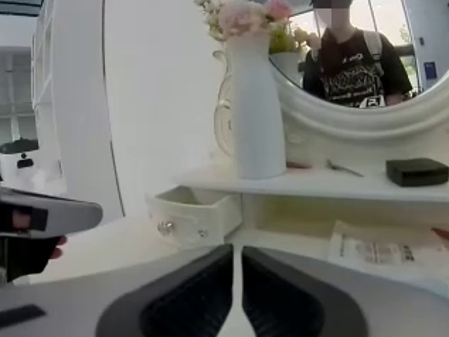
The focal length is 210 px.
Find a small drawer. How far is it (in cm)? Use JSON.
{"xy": [187, 217], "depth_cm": 28.8}
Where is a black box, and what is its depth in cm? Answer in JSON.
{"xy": [411, 172], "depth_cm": 20.7}
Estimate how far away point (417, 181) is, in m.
0.205
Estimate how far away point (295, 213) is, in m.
0.390
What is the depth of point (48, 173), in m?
1.118
